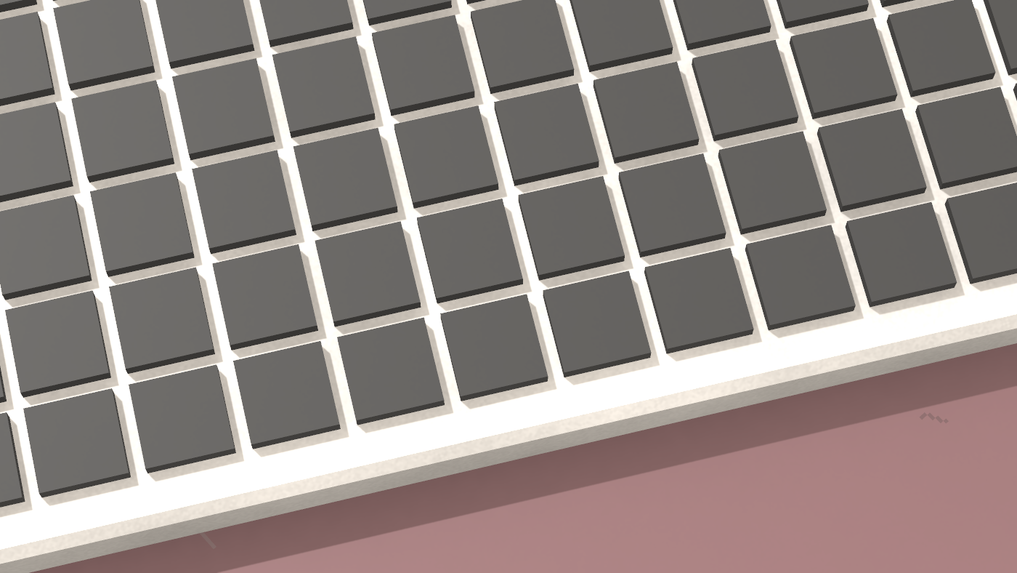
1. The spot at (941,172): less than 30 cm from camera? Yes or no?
No
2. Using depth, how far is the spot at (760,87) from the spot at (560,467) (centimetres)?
8.0 cm
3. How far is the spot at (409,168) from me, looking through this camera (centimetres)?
47.8 cm
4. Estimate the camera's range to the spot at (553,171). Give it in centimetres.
47.8 cm
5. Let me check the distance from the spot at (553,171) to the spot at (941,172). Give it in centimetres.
7.1 cm
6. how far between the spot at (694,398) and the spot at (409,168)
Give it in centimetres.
6.7 cm
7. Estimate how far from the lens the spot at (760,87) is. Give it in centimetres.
48.3 cm
